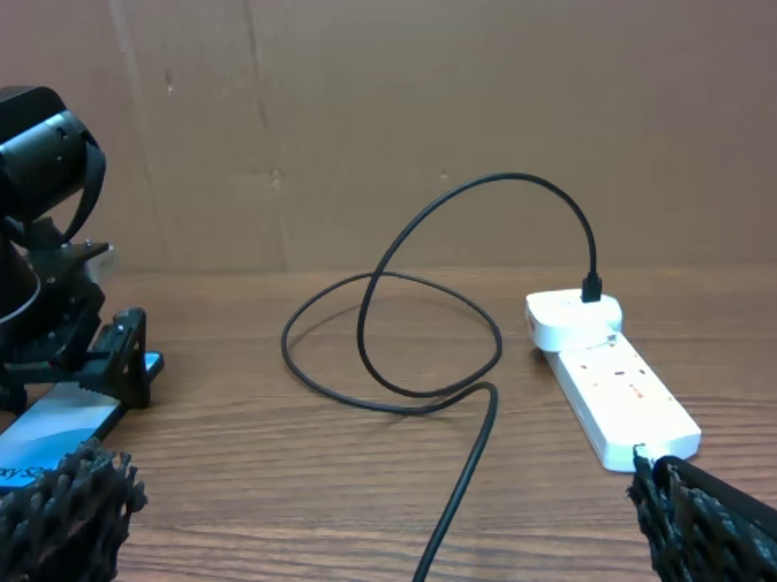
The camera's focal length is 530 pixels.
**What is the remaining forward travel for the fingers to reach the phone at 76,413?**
Around 248 millimetres to go.

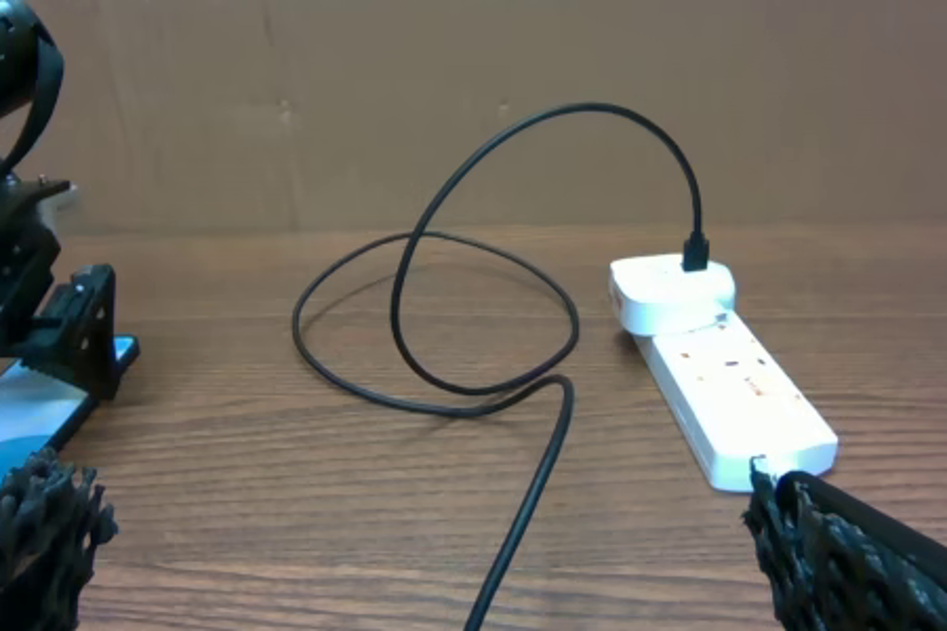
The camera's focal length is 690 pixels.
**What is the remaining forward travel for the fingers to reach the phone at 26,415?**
Around 248 millimetres to go.

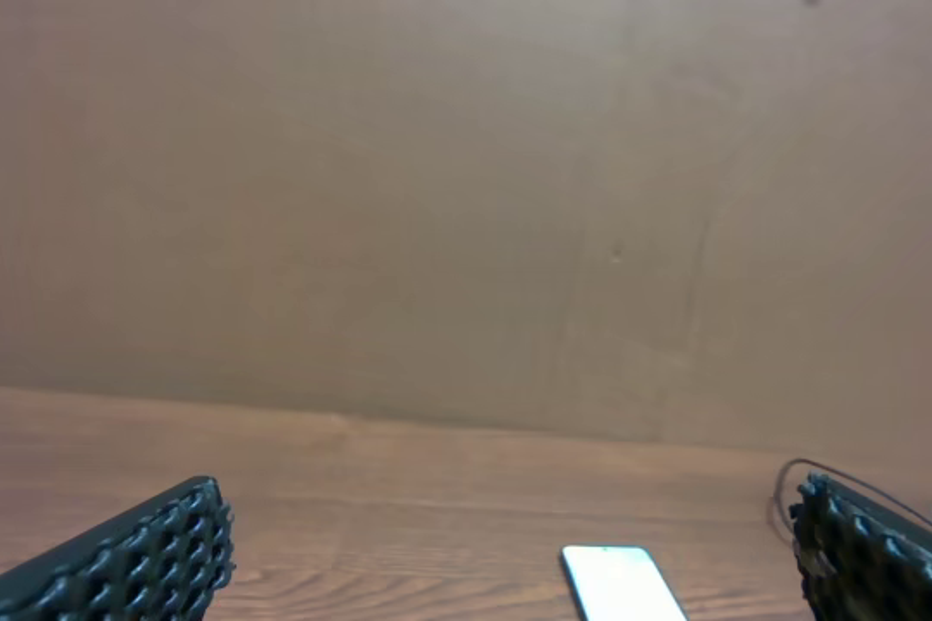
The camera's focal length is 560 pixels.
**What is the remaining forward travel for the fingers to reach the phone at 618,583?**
Around 218 millimetres to go.

